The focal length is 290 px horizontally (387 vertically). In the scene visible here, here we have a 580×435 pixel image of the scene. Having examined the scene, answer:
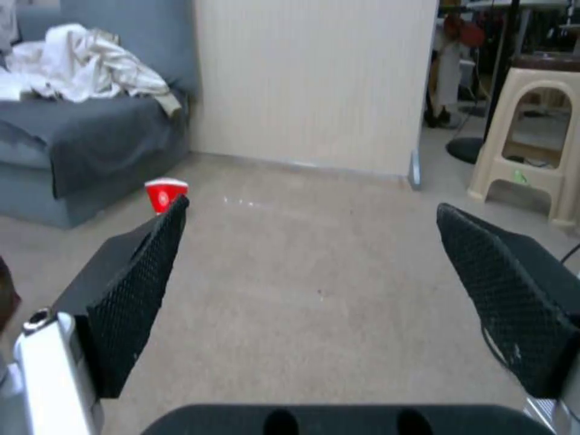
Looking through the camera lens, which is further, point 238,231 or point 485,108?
point 485,108

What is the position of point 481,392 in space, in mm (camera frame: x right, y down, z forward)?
(360, 246, 555)

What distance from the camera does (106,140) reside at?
1.036 meters

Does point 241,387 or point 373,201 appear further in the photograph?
point 373,201

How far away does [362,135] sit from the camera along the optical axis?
139.4cm

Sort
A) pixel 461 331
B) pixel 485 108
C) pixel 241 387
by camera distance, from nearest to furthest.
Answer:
pixel 241 387 → pixel 461 331 → pixel 485 108

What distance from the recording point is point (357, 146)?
1.416 meters

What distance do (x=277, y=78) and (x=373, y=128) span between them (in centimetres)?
49.0

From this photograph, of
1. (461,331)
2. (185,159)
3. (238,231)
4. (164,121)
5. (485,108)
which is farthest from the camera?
(485,108)

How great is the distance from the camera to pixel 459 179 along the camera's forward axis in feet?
4.651

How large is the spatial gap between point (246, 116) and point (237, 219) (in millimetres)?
573

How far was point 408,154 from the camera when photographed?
1.373m

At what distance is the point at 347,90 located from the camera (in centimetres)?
135.1

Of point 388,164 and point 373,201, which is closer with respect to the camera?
point 373,201

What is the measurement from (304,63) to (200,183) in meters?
0.625

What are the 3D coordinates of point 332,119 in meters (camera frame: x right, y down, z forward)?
(0.198, -0.354, 1.405)

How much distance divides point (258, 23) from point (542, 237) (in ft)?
4.239

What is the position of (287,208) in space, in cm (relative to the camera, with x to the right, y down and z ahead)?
(-1.1, -3.2, 114.0)

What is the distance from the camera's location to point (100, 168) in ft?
3.373

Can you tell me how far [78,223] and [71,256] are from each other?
17.1 centimetres

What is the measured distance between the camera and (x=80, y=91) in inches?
46.05

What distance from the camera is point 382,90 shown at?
1.318 m

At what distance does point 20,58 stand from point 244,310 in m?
1.350
